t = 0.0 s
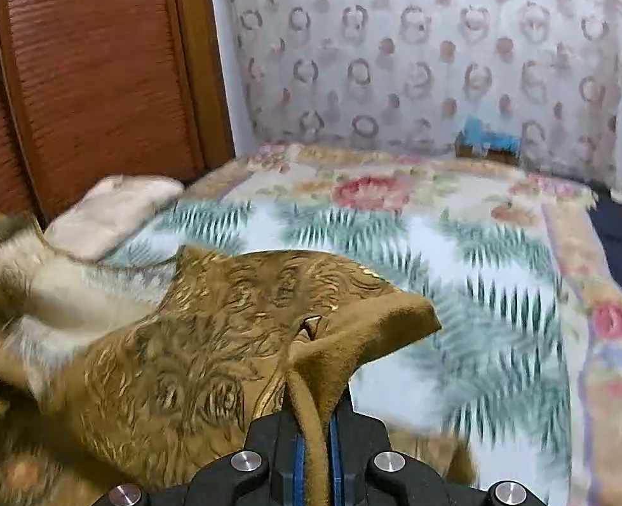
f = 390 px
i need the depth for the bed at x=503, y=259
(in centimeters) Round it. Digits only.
43
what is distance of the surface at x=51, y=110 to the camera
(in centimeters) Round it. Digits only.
90
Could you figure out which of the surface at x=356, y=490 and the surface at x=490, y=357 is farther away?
surface at x=490, y=357
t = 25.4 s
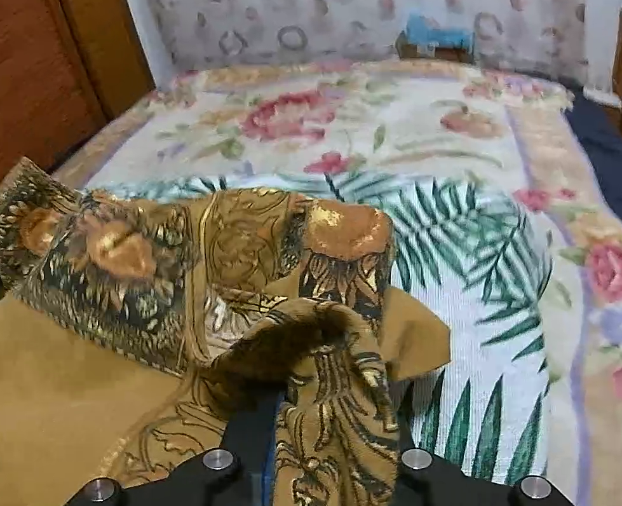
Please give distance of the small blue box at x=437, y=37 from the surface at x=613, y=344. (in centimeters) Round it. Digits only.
144
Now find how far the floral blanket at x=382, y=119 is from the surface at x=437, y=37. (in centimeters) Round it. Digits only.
90
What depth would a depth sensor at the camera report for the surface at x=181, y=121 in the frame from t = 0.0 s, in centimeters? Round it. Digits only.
146
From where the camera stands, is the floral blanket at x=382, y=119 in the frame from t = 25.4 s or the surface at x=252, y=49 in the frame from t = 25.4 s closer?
floral blanket at x=382, y=119 in the frame from t = 25.4 s
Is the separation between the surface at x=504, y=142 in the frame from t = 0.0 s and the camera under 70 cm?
no
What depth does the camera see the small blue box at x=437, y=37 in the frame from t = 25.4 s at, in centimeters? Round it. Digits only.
140
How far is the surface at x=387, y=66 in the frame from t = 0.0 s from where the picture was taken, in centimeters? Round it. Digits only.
189
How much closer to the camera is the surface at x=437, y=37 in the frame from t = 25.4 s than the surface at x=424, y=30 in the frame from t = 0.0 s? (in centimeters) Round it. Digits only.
32
